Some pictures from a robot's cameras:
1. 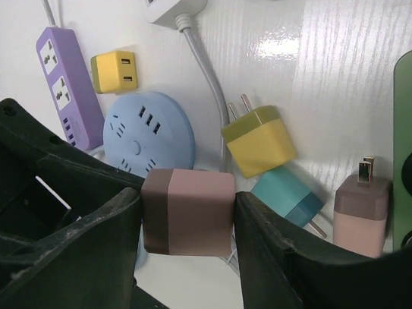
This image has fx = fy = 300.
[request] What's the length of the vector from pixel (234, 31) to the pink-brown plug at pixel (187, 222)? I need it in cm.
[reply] Estimated: 17 centimeters.
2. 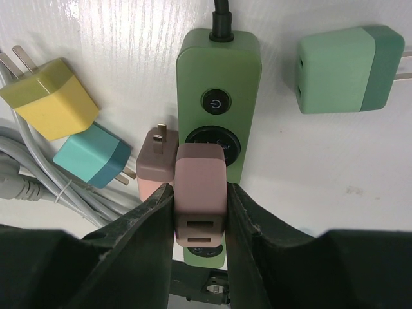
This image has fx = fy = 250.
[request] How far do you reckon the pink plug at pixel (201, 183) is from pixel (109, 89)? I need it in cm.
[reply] That's roughly 10 centimeters.
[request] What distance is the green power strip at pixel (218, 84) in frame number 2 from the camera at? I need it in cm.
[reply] I'd say 14 centimeters.
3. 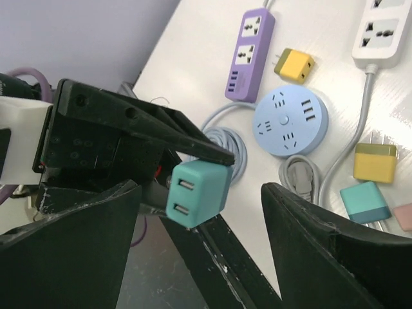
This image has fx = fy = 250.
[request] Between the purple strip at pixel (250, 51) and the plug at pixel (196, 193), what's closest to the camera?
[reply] the plug
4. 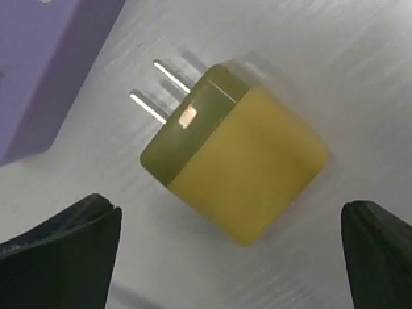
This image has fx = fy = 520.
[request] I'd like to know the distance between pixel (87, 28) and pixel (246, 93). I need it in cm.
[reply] Around 6 centimeters, point to point.
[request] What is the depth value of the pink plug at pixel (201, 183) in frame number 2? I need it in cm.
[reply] The camera is 13 centimeters from the pink plug at pixel (201, 183) in frame number 2.
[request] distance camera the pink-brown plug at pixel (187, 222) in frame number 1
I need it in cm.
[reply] Depth: 14 centimeters.
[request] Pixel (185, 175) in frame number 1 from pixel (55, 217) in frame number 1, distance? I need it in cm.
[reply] About 11 centimeters, straight-line.
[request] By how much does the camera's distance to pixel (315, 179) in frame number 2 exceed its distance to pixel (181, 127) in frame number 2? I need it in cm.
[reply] It's 6 centimeters deeper.
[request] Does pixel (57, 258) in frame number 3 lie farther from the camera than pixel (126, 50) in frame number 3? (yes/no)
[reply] No.
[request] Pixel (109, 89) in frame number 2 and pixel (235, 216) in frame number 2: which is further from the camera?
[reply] Farther: pixel (109, 89) in frame number 2
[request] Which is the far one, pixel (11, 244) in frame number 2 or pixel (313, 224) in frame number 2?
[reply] Looks like pixel (313, 224) in frame number 2.
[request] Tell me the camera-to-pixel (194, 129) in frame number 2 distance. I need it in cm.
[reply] It's roughly 16 centimeters from the lens.
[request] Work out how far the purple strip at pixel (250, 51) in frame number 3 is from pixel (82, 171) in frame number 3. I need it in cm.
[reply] That's roughly 34 centimeters.
